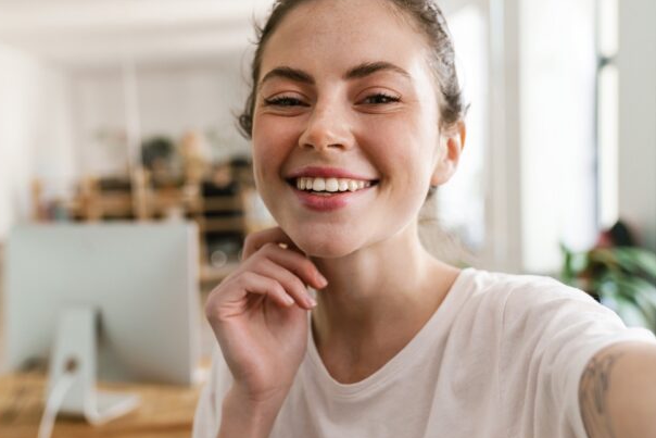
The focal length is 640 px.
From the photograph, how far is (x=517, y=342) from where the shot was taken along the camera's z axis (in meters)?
0.74

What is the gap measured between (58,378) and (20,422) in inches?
5.5

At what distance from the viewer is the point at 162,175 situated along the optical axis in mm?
4967

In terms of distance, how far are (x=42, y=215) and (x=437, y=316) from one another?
15.1 ft

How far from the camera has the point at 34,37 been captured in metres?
5.05

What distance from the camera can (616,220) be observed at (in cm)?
290

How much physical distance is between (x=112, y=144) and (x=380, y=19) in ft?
13.9

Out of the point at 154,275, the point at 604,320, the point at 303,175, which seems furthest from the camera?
the point at 154,275

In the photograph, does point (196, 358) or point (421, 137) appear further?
point (196, 358)

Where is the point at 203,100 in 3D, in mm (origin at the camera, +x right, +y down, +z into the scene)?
(-955, -909, 5003)

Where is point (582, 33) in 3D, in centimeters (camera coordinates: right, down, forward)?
(152, -111, 385)

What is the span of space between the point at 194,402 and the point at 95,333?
31cm

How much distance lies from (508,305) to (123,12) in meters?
4.96

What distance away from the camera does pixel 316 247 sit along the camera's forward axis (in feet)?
2.76

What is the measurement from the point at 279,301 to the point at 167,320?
829 millimetres

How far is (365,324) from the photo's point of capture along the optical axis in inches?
37.7

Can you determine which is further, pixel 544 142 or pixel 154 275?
pixel 544 142

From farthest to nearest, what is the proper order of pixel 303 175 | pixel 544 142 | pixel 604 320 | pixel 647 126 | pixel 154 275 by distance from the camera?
1. pixel 544 142
2. pixel 647 126
3. pixel 154 275
4. pixel 303 175
5. pixel 604 320

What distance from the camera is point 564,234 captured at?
13.0ft

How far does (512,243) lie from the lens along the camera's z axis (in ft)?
14.1

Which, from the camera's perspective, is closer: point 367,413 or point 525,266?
point 367,413

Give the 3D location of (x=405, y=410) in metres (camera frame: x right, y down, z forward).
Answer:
(0.10, 0.25, 0.84)

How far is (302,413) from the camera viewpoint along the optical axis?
923mm
